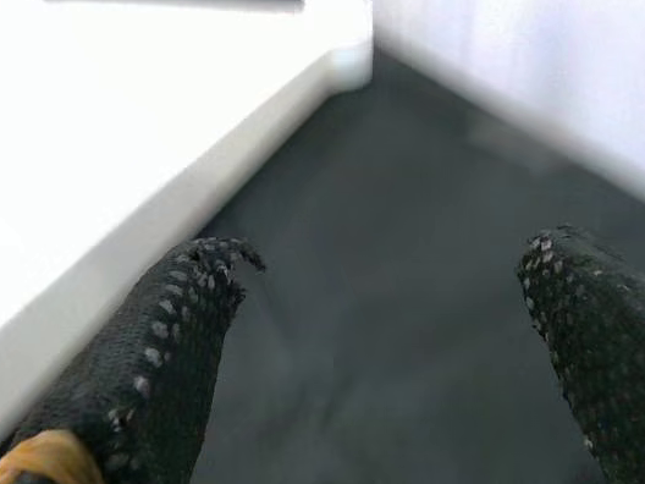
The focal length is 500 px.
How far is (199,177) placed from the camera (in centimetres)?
22.2

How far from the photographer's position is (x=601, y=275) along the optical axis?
0.246 feet

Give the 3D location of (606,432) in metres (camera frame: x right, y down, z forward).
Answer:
(0.042, 0.028, 0.072)

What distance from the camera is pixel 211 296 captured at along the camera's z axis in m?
0.085

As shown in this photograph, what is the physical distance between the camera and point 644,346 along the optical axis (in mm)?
65

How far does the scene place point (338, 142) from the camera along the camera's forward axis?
0.890ft

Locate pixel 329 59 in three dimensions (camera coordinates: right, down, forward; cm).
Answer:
(0.4, -11.4, 30.3)

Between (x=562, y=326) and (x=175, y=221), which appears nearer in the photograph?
(x=562, y=326)

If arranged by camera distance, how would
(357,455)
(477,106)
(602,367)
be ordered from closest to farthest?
1. (602,367)
2. (357,455)
3. (477,106)

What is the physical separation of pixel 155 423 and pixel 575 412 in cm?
6.4

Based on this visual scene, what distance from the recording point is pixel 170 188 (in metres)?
0.209

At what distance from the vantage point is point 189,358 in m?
0.074

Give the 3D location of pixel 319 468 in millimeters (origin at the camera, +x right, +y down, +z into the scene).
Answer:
(-1, 60, 134)

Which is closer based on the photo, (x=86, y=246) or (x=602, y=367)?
(x=602, y=367)

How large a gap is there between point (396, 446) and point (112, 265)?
0.370 ft

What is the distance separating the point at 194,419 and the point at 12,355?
0.336ft

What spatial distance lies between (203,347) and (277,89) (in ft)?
0.729

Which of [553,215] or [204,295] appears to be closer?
[204,295]

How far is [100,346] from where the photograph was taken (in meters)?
0.066

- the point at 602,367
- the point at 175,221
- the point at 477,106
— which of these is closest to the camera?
the point at 602,367

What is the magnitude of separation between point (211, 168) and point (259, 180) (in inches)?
1.06

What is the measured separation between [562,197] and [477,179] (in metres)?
0.040

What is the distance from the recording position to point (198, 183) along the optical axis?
220mm
